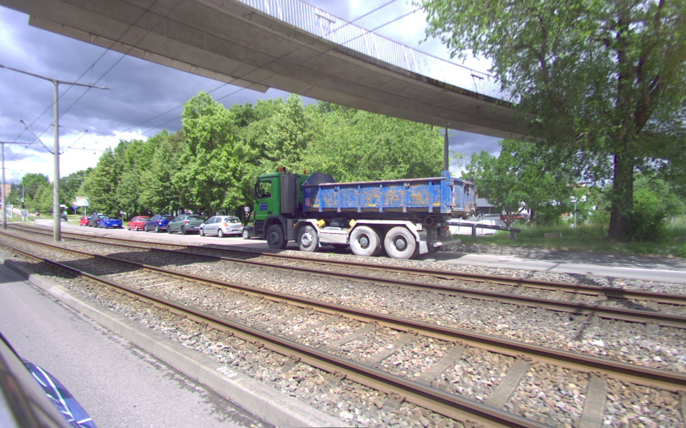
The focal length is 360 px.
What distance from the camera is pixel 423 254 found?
10.6 m

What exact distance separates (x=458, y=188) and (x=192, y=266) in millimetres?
7806

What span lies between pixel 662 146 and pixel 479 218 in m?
6.92

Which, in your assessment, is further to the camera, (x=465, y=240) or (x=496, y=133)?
(x=496, y=133)

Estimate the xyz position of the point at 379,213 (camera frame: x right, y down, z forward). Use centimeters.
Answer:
(144, 3, 1221)

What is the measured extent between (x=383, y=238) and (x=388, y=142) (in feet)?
46.0

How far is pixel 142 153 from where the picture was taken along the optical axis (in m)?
61.4

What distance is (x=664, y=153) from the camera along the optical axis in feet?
40.6

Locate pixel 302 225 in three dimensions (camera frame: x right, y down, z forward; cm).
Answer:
(-132, 47, 1343)

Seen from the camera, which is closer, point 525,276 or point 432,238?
point 525,276

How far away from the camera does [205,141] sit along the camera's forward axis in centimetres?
3026

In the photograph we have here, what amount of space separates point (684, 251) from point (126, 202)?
170 ft

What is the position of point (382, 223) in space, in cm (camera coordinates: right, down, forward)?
(153, 35, 1226)

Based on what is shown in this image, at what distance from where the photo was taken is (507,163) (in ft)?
151

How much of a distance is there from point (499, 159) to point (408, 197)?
131 ft

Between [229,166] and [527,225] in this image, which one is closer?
[527,225]

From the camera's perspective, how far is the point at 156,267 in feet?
32.5

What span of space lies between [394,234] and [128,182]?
1787 inches

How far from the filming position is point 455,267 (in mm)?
8607

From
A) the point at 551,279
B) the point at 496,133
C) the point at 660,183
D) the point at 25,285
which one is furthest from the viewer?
the point at 496,133

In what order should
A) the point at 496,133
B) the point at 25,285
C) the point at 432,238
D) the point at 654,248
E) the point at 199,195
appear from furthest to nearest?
the point at 199,195, the point at 496,133, the point at 654,248, the point at 432,238, the point at 25,285

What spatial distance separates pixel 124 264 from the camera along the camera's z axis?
442 inches

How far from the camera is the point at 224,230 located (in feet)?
78.0
